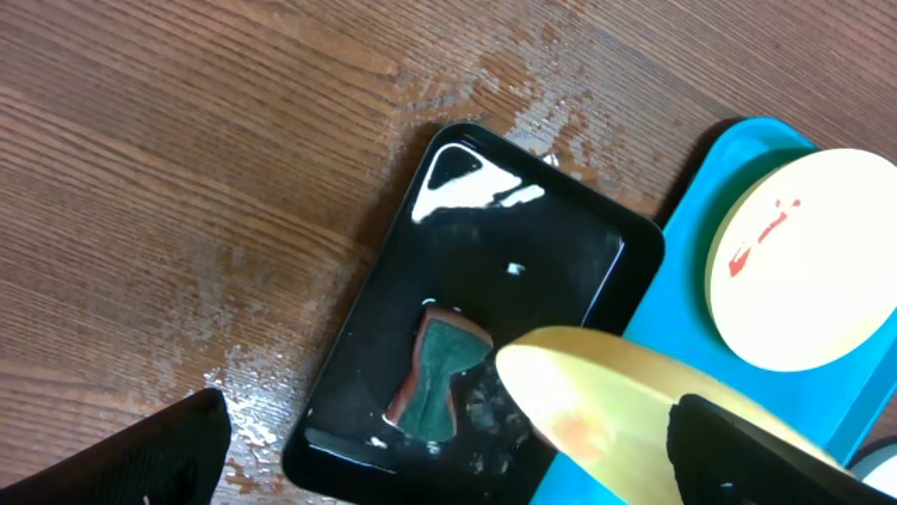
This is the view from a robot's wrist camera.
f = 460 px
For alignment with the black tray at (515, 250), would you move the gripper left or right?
right
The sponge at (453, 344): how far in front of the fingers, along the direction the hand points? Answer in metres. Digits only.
0.188
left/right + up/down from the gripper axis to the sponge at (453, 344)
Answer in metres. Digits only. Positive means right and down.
(0.003, 0.125)
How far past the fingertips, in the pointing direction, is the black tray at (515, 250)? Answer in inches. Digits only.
9.4
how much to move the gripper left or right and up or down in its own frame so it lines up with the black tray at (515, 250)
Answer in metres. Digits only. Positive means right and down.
(0.049, 0.076)
